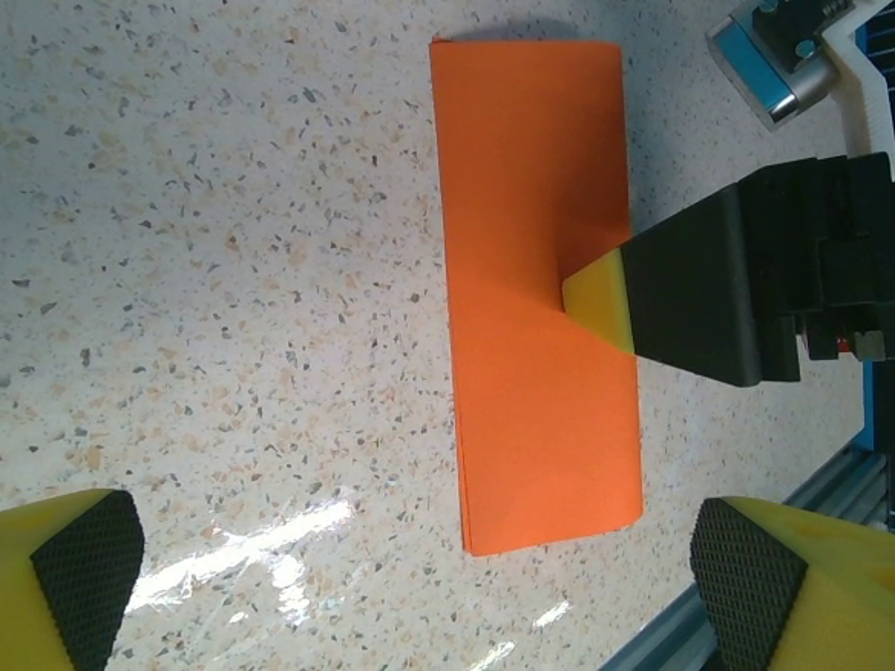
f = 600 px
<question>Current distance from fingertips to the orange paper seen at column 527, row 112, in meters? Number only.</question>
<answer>0.174</answer>
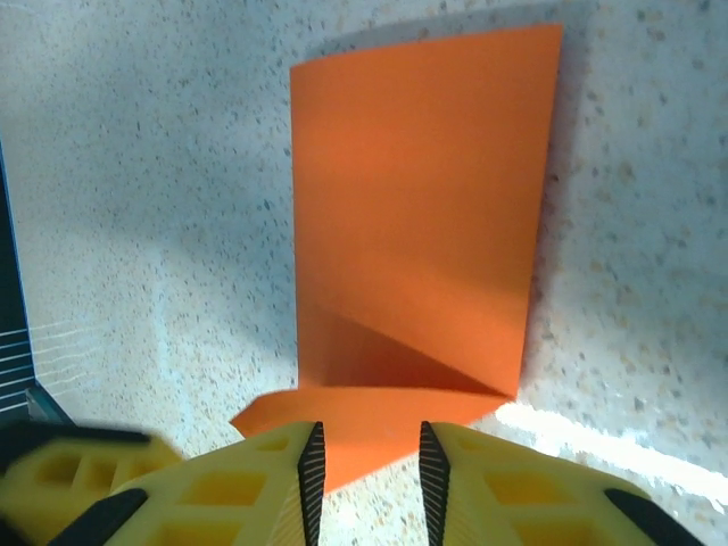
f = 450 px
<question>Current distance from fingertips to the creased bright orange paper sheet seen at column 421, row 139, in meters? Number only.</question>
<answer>0.089</answer>
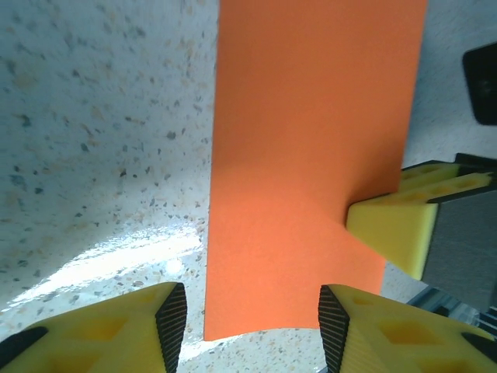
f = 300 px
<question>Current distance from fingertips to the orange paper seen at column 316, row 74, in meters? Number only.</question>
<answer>0.103</answer>
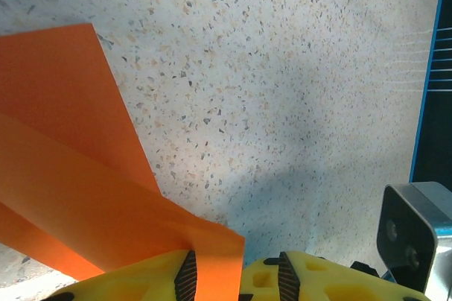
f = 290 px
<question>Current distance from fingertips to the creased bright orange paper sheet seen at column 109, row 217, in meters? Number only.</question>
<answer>0.044</answer>
